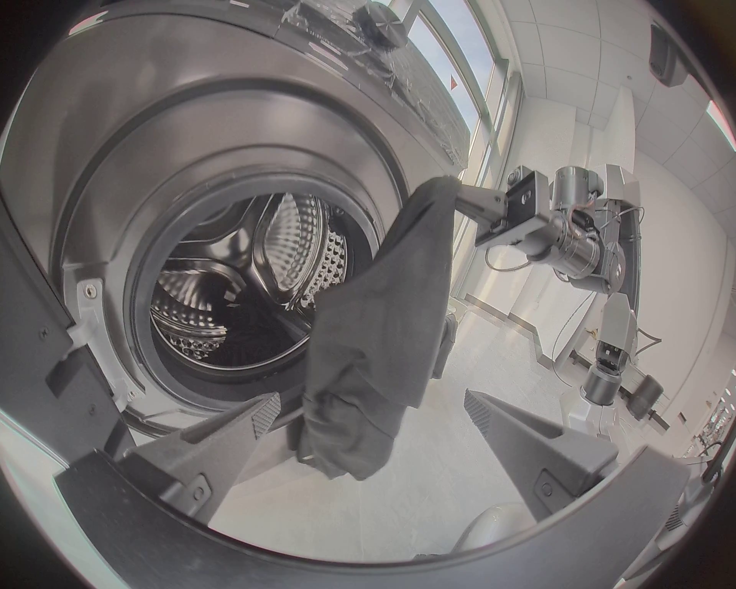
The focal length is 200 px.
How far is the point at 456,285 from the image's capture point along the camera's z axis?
2253mm

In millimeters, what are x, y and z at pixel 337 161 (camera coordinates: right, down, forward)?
(-29, -130, 172)

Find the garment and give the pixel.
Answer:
[378, 322]

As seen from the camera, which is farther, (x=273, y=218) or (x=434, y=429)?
(x=434, y=429)

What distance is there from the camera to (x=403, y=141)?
20.2cm

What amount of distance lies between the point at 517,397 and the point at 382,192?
1315mm

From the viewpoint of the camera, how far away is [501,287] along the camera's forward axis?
2.06m

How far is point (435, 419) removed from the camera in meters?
0.68

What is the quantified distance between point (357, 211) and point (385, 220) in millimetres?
61

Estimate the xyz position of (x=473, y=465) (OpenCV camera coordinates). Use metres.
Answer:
(0.371, 0.599, 0.506)

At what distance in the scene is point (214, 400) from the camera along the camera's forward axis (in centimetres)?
19.3

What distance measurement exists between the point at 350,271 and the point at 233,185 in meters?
0.23

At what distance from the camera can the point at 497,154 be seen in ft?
5.15

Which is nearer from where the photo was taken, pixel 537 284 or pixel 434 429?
pixel 434 429

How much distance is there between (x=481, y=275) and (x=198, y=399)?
101.06 inches

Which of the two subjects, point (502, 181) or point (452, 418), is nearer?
point (452, 418)

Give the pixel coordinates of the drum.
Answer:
(229, 300)

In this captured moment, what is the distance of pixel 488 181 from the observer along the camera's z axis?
1.70m

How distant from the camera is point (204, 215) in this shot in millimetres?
113
